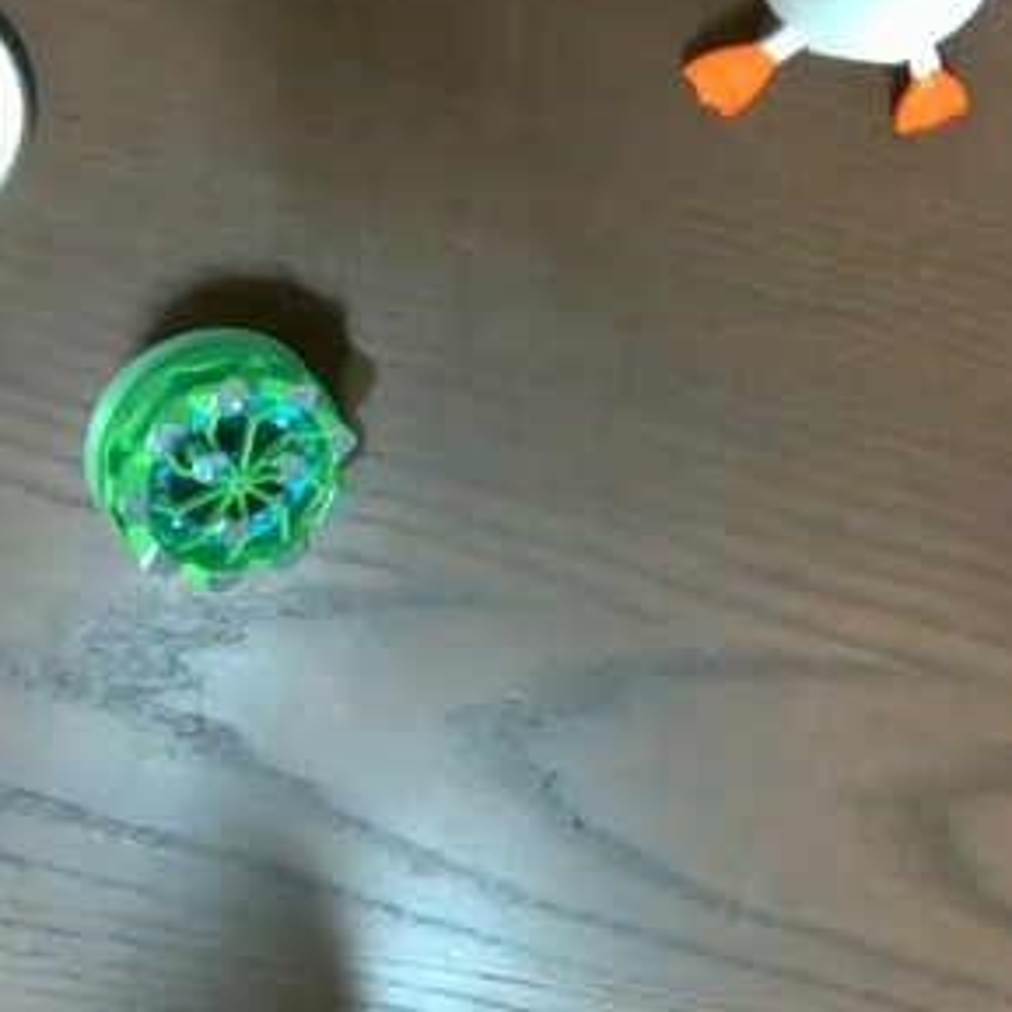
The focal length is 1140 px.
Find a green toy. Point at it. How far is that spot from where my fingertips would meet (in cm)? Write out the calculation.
Where the fingertips would meet: pixel (500, 786), depth ≈ 9.5 cm
Green toy: pixel (225, 439), depth ≈ 22.8 cm
Forward = object depth - fingertip depth = 22.8 - 9.5 = 13.3 cm
Right of the fingertips ≈ -5.6 cm
Down from the fingertips ≈ -2.3 cm
Distance = sqrt(forward^2 + right^2 + down^2) = sqrt(13.3^2 + (-5.6)^2 + (-2.3)^2) = 14.6 cm
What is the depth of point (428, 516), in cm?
27.0
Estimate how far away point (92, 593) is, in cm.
26.4
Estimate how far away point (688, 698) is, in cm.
28.5
